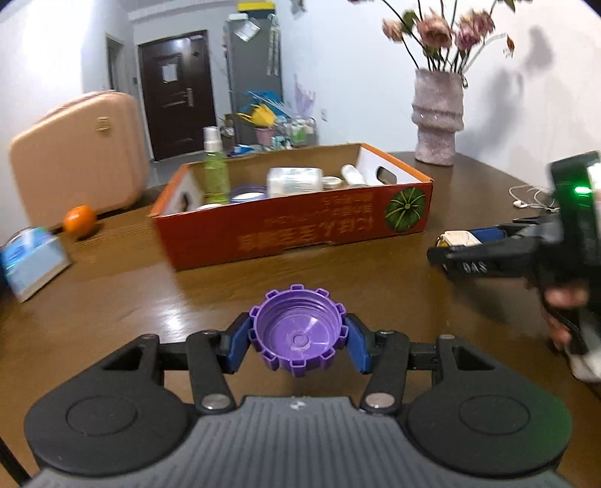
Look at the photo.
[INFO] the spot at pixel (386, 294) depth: 25.6 centimetres
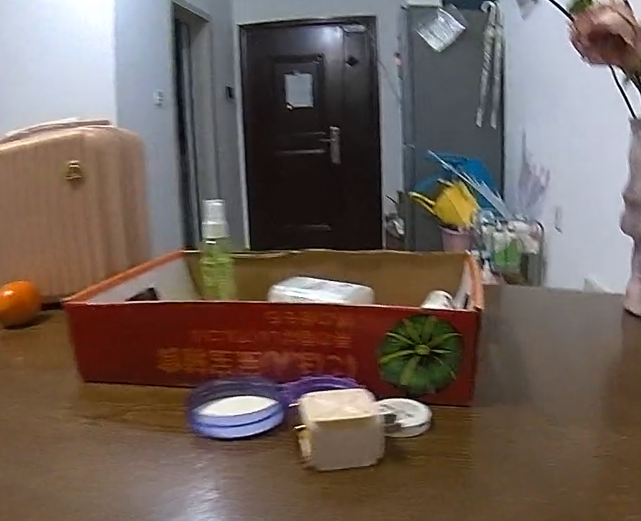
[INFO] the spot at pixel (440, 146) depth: 312.2 centimetres
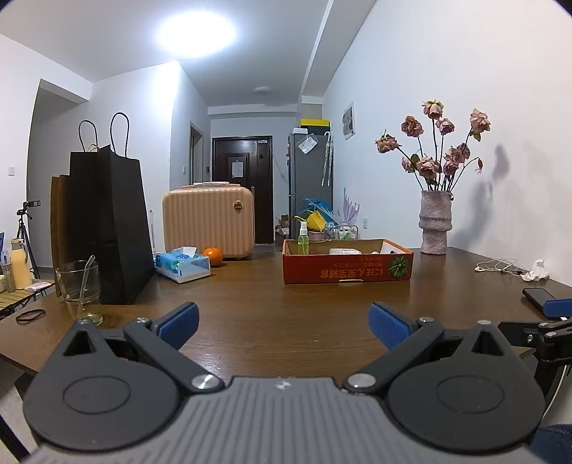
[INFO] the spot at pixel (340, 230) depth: 242.5 centimetres
